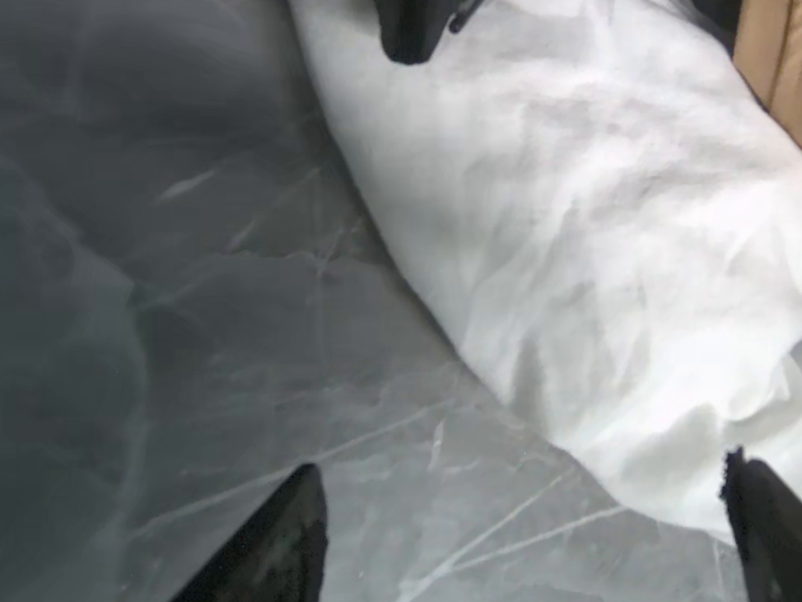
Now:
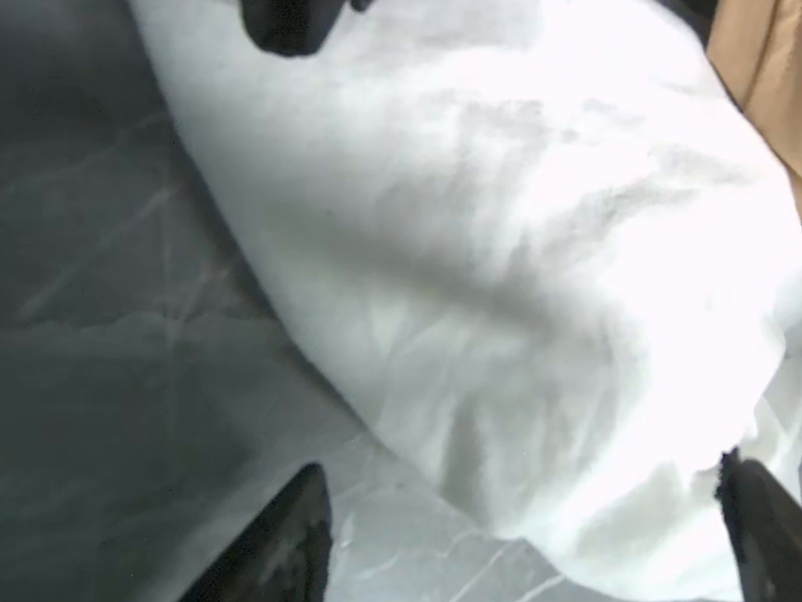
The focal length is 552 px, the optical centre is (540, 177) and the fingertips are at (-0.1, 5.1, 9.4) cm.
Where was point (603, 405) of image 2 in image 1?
[639, 342]
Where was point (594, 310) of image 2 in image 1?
[631, 263]
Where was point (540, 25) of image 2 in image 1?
[587, 41]
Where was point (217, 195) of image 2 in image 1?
[352, 169]
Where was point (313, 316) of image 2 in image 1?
[416, 256]
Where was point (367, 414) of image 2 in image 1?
[455, 336]
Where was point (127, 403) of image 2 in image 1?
[293, 313]
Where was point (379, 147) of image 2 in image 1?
[465, 133]
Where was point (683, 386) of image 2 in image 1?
[711, 335]
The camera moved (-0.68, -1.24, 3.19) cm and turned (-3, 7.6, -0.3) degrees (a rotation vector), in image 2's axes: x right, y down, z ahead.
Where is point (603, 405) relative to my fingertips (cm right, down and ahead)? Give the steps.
Match in image 1: (639, 342)
Lens distortion: small
With the camera's turn undone = (639, 342) rotated by (3, -7.6, 0.3) degrees = (563, 309)
Disparity in y = 309 - 405 = -96 px
Pixels from centre = 309 - 177 = 132 px
Depth = (focal length * move down - pixels from centre * move ahead) / disparity = (552 * (-1.24) - 132 * 3.19) / (-96) = (-684.48 - 421.08) / (-96) = -1105.56 / (-96) = 11.5 cm
Right of the camera ≈ 1.3 cm
Down from the camera ≈ 4.4 cm
Offset = (right, down, depth) - fingertips = (1.3, 4.4, 11.5) - (-0.1, 5.1, 9.4) = (1.4, -0.7, 2.1) cm
Is that point where the fingertips would close? no
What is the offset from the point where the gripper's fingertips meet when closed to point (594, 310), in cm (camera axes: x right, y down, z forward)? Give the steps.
Match in image 1: (631, 263)
Lens distortion: small
With the camera's turn undone = (631, 263) rotated by (3, -7.6, 0.3) degrees = (556, 233)
Disparity in y = 233 - 310 = -77 px
Pixels from centre = 233 - 177 = 56 px
Depth = (focal length * move down - pixels from centre * move ahead) / disparity = (552 * (-1.24) - 56 * 3.19) / (-77) = (-684.48 - 178.64) / (-77) = -863.12 / (-77) = 11.2 cm
Right of the camera ≈ 1.1 cm
Down from the camera ≈ 2.5 cm
Offset = (right, down, depth) - fingertips = (1.1, 2.5, 11.2) - (-0.1, 5.1, 9.4) = (1.2, -2.6, 1.8) cm
Is that point where the fingertips would close? no
